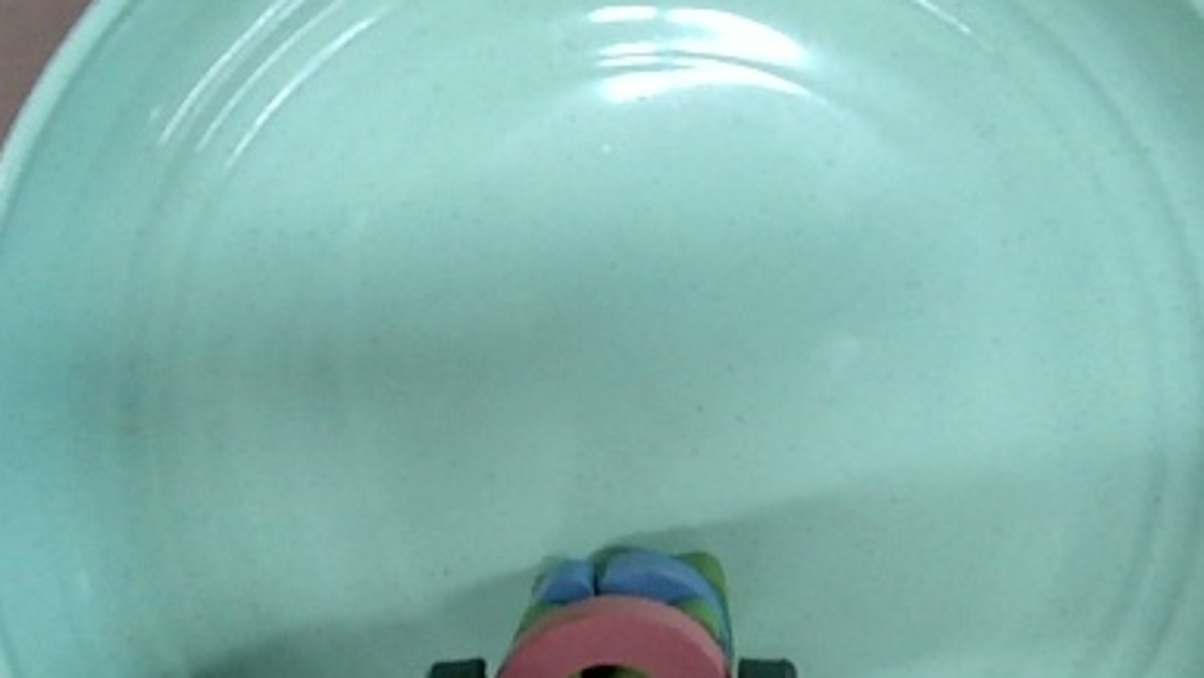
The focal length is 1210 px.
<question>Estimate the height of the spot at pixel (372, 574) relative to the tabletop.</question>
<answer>Approx. 0 mm.</answer>
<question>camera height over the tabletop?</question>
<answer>Approx. 184 mm.</answer>
